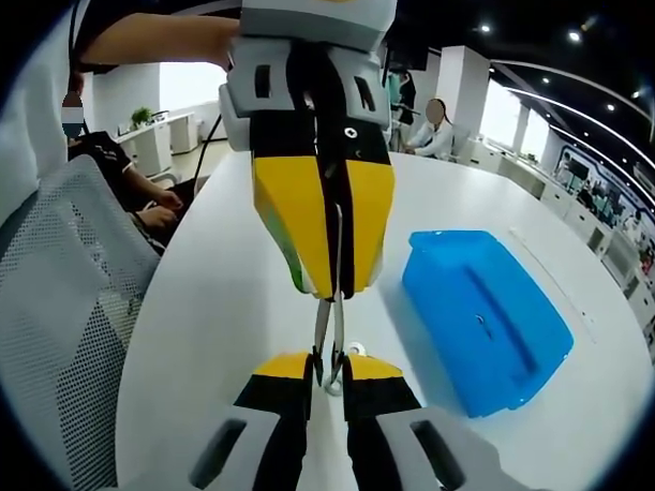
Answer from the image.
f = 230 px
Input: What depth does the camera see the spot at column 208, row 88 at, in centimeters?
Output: 302.5
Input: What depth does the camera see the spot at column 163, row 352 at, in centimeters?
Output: 12.8
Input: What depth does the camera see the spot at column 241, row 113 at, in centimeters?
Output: 6.7
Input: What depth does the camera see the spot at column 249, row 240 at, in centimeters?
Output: 24.8
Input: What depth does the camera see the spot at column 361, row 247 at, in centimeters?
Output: 7.4
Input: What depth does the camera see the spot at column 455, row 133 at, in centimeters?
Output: 187.4
